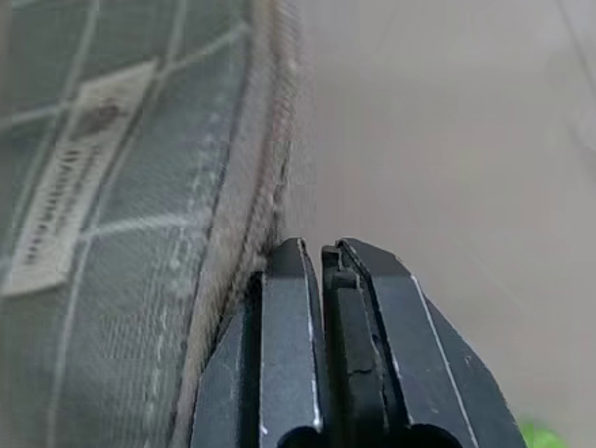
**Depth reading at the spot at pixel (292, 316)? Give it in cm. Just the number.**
7.2

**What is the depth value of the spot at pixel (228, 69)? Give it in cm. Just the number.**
9.7

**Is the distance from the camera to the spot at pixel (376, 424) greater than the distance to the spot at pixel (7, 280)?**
No

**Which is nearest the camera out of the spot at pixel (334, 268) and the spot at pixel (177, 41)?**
spot at pixel (334, 268)

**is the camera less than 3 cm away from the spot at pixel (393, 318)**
No

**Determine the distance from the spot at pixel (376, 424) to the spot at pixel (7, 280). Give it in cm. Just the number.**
8.6

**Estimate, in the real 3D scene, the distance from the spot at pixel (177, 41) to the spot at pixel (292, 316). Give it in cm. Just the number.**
6.9

